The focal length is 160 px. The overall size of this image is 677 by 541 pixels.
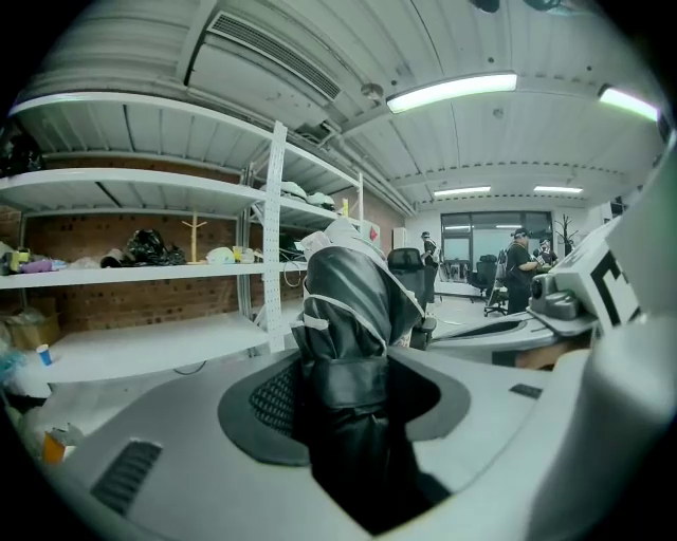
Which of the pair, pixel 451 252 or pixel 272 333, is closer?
pixel 272 333

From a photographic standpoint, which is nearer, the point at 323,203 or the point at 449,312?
the point at 323,203

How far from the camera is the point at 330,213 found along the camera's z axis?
125.1cm

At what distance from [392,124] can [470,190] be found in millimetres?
2222

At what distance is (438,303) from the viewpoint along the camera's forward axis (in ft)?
11.46

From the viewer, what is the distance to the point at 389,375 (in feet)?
0.26

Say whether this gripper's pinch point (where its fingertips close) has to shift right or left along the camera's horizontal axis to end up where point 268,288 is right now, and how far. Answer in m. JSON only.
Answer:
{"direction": "left", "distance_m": 0.432}

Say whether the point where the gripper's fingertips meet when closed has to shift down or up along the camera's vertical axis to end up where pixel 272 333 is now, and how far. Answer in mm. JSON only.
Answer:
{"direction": "down", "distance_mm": 342}

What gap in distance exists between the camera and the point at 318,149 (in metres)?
1.76

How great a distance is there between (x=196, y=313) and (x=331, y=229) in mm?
1487

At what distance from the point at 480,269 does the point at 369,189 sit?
3402 millimetres

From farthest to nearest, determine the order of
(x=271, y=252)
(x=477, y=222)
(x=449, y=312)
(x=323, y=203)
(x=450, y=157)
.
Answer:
(x=477, y=222) → (x=449, y=312) → (x=450, y=157) → (x=323, y=203) → (x=271, y=252)

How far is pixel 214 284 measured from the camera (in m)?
1.11

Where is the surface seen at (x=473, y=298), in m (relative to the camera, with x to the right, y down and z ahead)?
(3.676, 0.837, 3.673)

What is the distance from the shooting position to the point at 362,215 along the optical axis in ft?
5.20

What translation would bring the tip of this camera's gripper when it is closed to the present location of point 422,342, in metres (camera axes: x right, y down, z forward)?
(0.573, 0.480, 0.901)

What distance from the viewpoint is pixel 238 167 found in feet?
3.62

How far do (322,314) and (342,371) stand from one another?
32mm

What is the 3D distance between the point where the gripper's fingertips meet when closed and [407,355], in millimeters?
44

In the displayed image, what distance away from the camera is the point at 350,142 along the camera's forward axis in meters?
2.07

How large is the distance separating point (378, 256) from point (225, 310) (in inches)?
60.00

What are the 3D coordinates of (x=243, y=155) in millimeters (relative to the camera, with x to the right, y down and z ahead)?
(-744, -864, 958)

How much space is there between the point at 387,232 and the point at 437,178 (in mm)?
1658

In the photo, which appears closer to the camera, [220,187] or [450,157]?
[220,187]

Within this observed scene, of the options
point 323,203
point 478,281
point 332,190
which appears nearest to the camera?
point 323,203

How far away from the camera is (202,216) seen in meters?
0.98

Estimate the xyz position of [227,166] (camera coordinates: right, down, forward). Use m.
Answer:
(-0.962, -0.871, 1.051)
